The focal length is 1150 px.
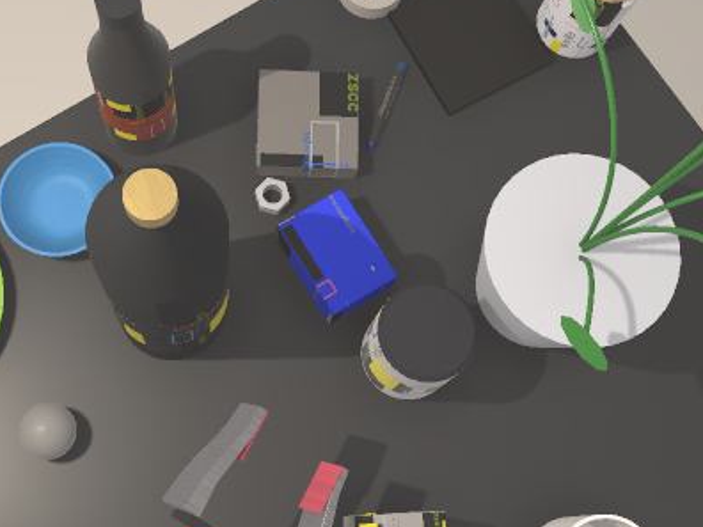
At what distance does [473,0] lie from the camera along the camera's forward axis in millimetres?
1012

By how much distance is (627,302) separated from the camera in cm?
83.3

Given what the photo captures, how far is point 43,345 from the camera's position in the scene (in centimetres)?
91.0

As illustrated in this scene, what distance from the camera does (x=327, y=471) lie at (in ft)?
2.636

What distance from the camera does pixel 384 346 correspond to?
829 mm

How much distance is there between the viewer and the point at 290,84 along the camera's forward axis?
3.135ft

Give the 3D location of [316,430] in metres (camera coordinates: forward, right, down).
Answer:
(0.918, -0.028, 0.133)

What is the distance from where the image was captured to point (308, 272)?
0.906 metres

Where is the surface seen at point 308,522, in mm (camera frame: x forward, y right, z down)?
(797, -30, 178)

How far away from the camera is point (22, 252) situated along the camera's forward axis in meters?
0.925
